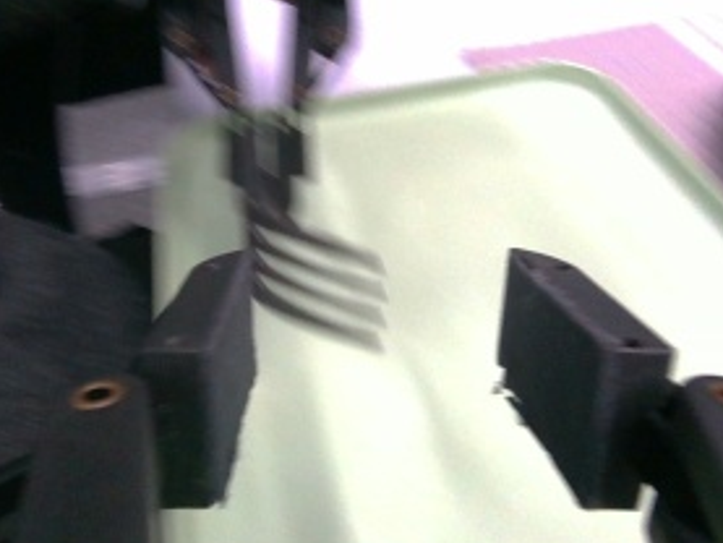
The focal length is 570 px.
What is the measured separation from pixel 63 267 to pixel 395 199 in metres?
0.174

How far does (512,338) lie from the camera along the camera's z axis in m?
0.104

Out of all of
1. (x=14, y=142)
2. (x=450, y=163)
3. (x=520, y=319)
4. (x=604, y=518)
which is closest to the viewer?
(x=520, y=319)

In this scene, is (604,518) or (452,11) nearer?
(604,518)

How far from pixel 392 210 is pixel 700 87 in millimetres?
218

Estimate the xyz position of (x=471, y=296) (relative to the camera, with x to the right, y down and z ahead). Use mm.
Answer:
(48, 11, 257)

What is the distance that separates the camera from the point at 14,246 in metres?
0.279

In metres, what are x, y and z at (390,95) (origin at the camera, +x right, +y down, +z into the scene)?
(0.017, -0.107, 0.345)

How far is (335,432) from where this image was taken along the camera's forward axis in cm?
21.7

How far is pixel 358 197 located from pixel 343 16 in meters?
0.118

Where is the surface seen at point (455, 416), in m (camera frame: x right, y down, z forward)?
(0.036, 0.055, 0.221)

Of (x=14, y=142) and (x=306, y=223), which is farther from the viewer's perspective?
(x=14, y=142)

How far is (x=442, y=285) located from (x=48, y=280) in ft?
0.628

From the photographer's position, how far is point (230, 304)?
0.085m

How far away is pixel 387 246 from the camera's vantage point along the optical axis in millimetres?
277

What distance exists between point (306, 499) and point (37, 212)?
375mm

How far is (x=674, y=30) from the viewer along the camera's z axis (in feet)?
1.311

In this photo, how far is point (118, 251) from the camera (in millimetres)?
334

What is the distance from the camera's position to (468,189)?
30.2cm

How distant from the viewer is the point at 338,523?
0.644ft

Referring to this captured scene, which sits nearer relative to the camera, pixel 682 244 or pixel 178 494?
pixel 178 494

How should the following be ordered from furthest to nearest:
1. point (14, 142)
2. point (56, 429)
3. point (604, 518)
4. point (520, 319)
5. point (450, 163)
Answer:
point (14, 142) → point (450, 163) → point (604, 518) → point (520, 319) → point (56, 429)

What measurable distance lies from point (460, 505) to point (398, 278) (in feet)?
0.337
